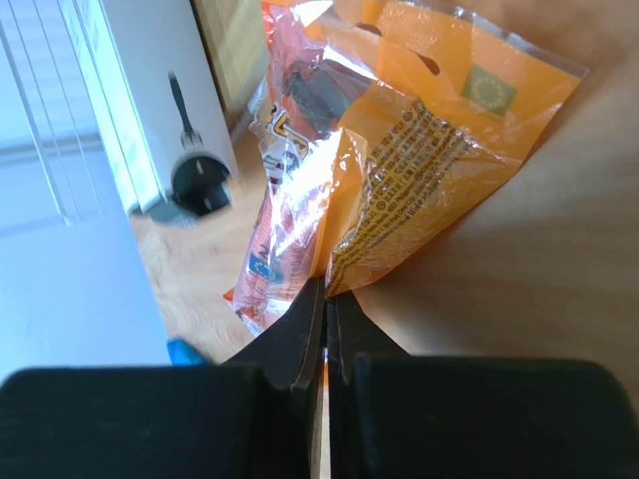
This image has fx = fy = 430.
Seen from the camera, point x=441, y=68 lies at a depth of 3.5 inches.
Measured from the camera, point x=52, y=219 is 27.8 inches away.
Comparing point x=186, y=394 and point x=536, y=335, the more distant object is point x=536, y=335.
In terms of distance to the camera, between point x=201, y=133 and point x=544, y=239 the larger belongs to point x=201, y=133.
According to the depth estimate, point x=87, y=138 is 29.0 inches from the camera.
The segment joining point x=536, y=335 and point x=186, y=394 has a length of 3.4 inches.
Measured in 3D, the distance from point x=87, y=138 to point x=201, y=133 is 26.9 inches.
